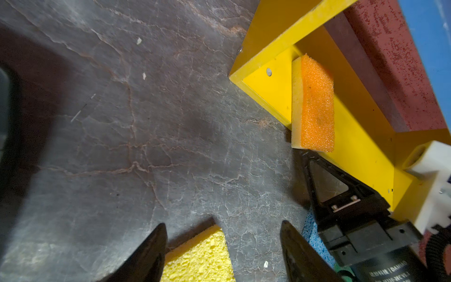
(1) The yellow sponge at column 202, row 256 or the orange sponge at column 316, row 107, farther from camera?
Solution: orange sponge
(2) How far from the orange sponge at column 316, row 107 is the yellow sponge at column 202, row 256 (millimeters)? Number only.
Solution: 212
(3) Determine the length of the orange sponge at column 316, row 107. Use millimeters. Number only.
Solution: 118
